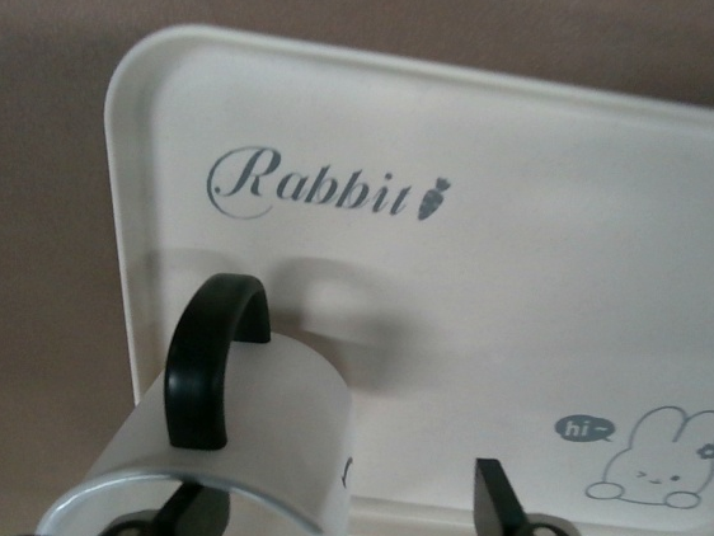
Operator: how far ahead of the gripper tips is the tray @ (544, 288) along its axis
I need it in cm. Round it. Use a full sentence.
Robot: Along the gripper's pointing direction, the tray @ (544, 288) lies ahead of the fingertips by 4cm.
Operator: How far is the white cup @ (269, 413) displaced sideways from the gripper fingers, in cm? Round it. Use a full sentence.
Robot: Lining my fingers up with the white cup @ (269, 413) takes a sideways move of 2cm left.
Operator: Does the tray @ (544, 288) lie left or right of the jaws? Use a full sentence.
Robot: Compared with the jaws, the tray @ (544, 288) is off to the right.
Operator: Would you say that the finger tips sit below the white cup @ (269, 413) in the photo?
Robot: Yes.
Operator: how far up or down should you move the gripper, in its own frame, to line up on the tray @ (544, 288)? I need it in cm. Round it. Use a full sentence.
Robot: The up/down move of the end effector in its own frame that lines it up with the tray @ (544, 288) is 7cm up.
